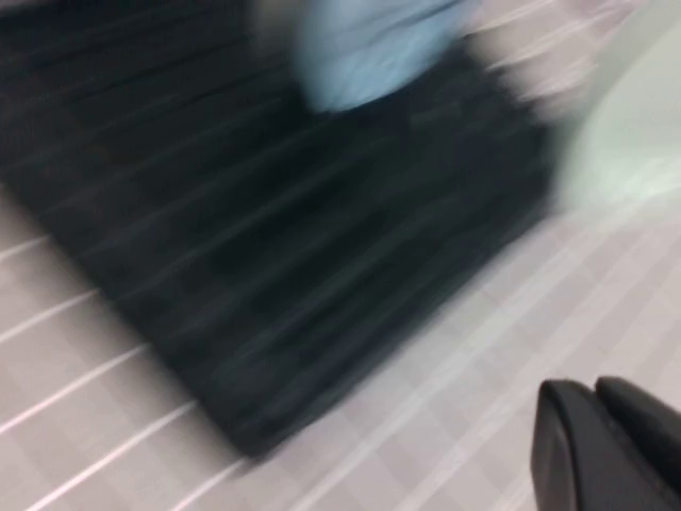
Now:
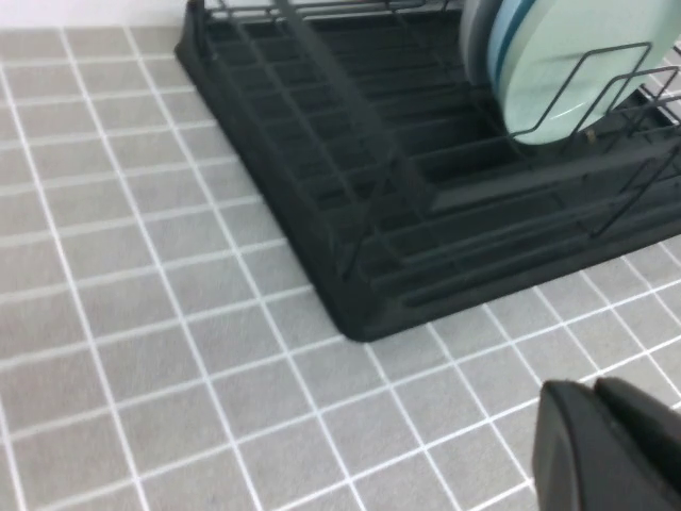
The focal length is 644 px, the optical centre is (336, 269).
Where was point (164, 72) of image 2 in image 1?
out of view
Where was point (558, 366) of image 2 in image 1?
[499, 375]
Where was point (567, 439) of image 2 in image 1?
on the gripper
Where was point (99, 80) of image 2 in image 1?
out of view
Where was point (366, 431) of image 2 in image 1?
out of view
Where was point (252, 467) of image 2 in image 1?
out of view
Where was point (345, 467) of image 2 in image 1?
out of view
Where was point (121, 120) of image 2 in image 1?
out of view
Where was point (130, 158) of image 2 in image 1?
out of view
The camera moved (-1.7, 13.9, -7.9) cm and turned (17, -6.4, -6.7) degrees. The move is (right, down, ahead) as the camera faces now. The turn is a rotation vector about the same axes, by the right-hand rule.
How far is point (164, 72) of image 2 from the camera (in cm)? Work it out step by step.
Same point in image 1: out of view, so can't triangulate
Depth: about 51.8 cm
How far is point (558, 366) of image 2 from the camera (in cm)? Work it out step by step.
Same point in image 1: (499, 375)
Lens distortion: small
Corrected for the turn = (499, 375) rotated by (-17, 6.4, 6.7) degrees = (573, 623)
Disparity in y = 623 - 366 = 257 px
Pixels from centre = 623 - 269 = 354 px
Depth = (focal length * move down - pixels from centre * move ahead) / disparity = (644 * 13.9 - 354 * (-7.9)) / 257 = (8951.6 - (-2796.6)) / 257 = 11748.2 / 257 = 45.7 cm
